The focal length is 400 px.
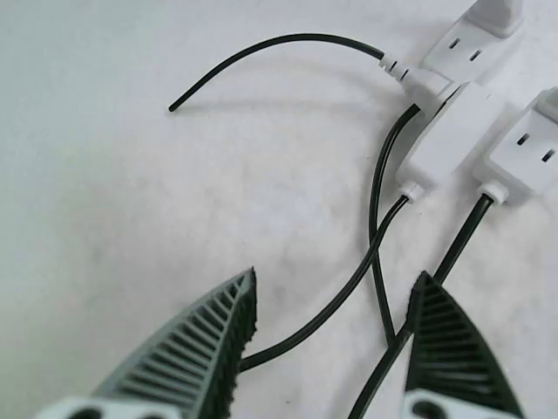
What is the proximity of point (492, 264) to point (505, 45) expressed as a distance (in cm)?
9.3

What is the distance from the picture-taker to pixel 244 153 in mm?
185

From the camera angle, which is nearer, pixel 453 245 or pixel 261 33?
pixel 453 245

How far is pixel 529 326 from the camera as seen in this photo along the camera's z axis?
14.8 cm

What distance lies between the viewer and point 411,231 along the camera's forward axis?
163 millimetres

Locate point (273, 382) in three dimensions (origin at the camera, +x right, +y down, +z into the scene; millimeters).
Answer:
(1, 69, 154)

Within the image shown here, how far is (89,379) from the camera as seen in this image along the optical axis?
0.17m

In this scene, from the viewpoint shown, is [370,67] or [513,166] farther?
[370,67]

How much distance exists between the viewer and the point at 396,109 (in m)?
0.18

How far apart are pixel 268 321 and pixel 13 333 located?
0.11m

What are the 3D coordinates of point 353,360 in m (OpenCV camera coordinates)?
(0.032, 0.060, 0.152)

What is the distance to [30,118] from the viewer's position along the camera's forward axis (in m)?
0.21

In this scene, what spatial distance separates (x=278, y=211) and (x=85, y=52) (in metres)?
0.14

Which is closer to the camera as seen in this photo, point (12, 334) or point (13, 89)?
point (12, 334)

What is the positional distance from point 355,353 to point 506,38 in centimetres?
14.7

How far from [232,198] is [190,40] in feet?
0.30

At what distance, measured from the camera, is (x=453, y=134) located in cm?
15.1

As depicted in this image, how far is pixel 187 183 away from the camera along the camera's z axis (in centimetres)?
18.5

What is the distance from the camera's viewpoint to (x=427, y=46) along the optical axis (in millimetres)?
189

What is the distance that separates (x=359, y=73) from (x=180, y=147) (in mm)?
92

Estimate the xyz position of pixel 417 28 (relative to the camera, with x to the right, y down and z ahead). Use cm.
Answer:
(7.0, -8.4, 19.0)
